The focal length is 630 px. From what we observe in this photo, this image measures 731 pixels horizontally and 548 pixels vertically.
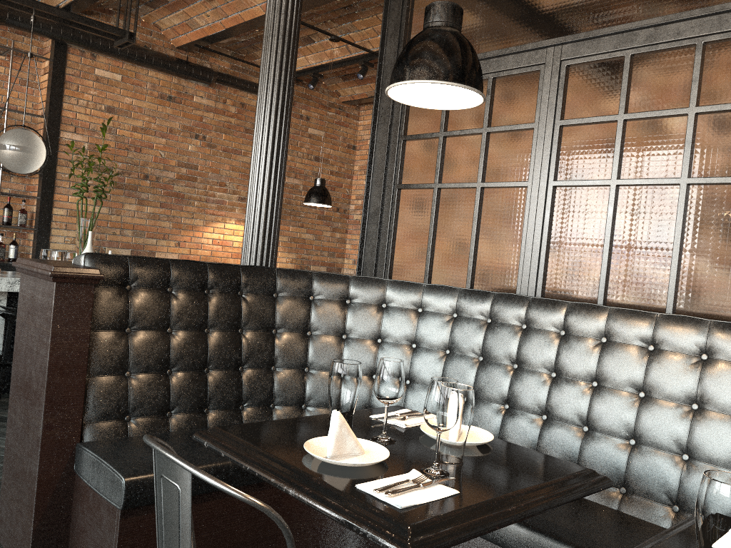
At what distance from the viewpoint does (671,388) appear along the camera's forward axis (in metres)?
2.22

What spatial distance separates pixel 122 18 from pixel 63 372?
5.69m

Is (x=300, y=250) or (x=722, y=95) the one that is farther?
(x=300, y=250)

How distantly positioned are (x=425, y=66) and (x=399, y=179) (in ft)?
7.29

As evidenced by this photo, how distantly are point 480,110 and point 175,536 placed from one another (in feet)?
9.33

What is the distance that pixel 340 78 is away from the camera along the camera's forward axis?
8.47 metres

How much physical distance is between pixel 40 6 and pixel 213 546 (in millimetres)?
4315

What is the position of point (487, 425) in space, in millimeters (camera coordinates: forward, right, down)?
(2696, 518, 646)

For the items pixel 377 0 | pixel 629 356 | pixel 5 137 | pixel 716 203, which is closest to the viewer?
pixel 629 356

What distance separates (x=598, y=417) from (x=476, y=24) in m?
2.30

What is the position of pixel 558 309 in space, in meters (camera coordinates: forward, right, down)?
(2.61, 0.80, 0.15)

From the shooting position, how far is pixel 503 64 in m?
3.39

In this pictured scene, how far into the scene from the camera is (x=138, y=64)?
6.80 meters

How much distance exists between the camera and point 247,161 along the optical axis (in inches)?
316

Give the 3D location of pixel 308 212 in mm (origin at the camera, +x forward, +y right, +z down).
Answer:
(8782, -797, -847)

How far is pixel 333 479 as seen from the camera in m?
1.52

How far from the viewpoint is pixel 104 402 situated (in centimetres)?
245

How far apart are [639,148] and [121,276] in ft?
7.60

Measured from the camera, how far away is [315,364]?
10.00ft

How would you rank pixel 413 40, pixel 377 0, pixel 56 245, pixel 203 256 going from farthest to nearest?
pixel 203 256, pixel 56 245, pixel 377 0, pixel 413 40

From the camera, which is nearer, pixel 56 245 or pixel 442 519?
pixel 442 519

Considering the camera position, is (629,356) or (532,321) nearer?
(629,356)

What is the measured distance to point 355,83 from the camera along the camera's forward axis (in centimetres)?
844
